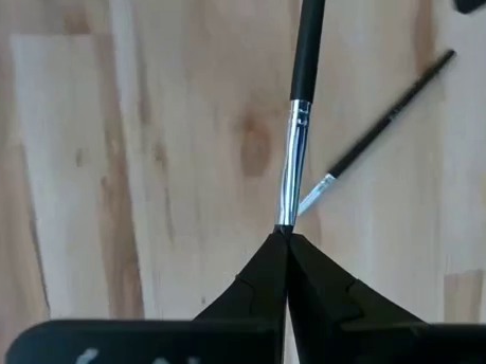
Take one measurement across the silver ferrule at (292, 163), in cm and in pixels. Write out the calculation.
Real size ≈ 4.1 cm
Edge pixels: (285, 224), (301, 100)
Size in the image = sqrt((301 - 285)^2 + (224 - 100)^2) = 125 px
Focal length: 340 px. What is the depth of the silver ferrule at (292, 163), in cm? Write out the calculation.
Depth = focal length * real size / size in the image = 340 * 4.1 / 125 = 11.2 cm
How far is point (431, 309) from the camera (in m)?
0.216
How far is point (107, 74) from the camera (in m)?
0.162
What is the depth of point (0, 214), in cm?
15.7
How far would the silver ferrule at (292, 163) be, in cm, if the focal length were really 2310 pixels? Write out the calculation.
Depth = focal length * real size / size in the image = 2310 * 4.1 / 125 = 75.8 cm
